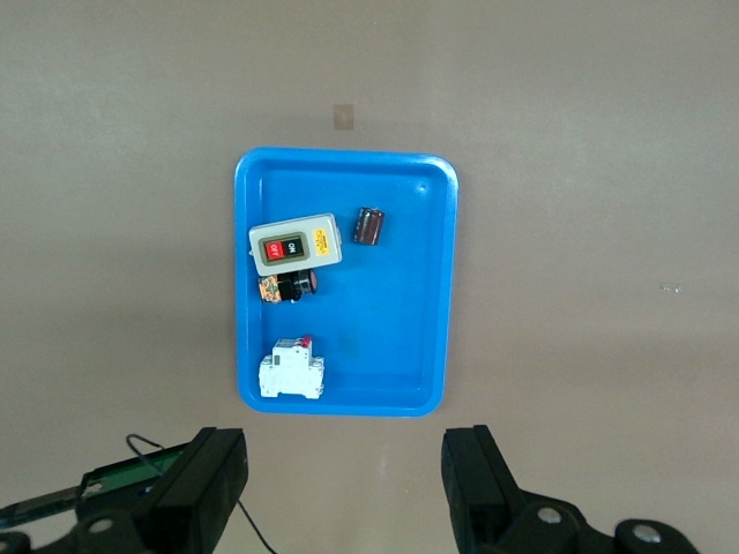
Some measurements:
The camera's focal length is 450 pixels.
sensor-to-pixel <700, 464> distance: 636 mm.
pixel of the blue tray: <434, 289>
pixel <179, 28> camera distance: 517 mm.
